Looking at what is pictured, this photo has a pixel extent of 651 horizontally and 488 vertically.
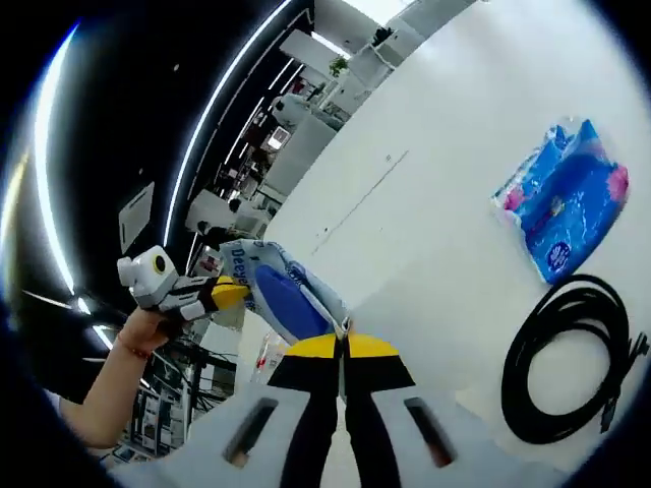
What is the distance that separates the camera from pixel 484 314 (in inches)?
5.34

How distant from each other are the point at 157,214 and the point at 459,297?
5050 mm

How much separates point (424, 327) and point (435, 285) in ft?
0.14

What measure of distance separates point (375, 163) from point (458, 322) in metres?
0.35

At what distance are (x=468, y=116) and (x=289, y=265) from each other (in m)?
0.32

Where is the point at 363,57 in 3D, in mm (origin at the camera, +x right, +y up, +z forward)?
(277, 1880, 1646)

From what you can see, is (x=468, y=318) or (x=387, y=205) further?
(x=387, y=205)

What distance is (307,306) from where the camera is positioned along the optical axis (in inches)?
5.33

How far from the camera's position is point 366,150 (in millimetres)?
495

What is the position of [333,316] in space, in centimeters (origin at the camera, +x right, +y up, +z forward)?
(-0.2, -4.7, 12.0)

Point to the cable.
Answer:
[565,356]

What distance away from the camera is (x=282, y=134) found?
9.902ft

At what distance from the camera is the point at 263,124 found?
286.4cm

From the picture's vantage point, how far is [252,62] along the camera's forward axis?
3434 millimetres

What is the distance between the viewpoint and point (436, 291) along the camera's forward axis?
187mm

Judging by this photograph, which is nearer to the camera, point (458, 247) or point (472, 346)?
point (472, 346)

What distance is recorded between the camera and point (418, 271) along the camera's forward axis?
21.8 cm

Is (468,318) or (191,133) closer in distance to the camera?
(468,318)
